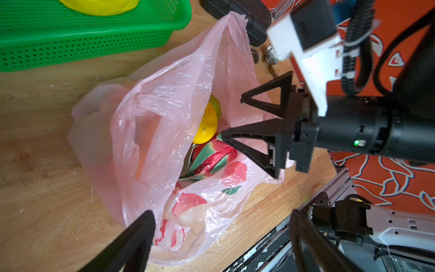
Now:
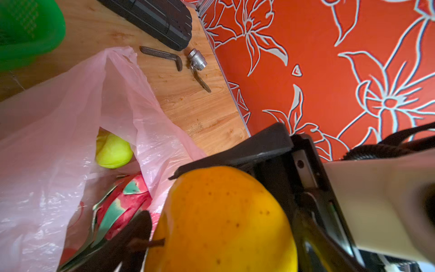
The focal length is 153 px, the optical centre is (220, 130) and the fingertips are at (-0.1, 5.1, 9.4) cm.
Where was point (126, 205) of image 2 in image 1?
[217, 148]
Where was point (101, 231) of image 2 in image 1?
[195, 164]
